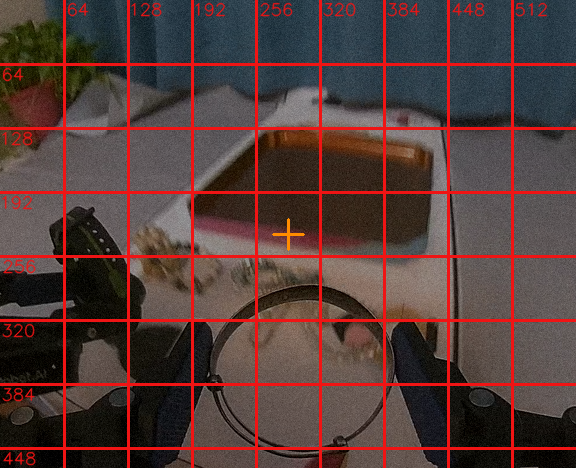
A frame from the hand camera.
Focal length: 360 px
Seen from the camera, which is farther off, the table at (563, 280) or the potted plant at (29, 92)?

the potted plant

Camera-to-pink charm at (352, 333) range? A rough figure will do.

10 in

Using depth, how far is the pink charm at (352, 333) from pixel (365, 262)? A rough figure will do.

3 in

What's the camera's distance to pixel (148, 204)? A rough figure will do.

17 in

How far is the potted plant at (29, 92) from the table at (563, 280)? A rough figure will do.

37 in

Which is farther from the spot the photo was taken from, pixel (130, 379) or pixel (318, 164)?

pixel (318, 164)

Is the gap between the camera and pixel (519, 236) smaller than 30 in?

yes

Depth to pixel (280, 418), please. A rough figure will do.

8 in

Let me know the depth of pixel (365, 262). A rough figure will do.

12 in

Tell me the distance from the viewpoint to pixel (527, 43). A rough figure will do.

18 in

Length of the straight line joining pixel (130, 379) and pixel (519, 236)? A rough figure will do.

15 in

